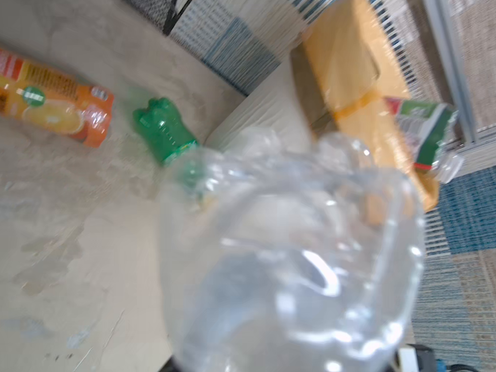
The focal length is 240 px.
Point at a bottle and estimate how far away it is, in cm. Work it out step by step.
Location: (161, 126)
Edges: (145, 140), (181, 117)
Size in the image = sqrt((181 - 145)**2 + (140 - 117)**2) = 43 px
True size ~ 5.7 cm
Depth = focal length * true size / size in the image = 240 * 5.7 / 43 = 31.8 cm
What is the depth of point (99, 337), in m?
0.264
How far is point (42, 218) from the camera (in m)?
0.256
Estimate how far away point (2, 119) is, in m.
0.252
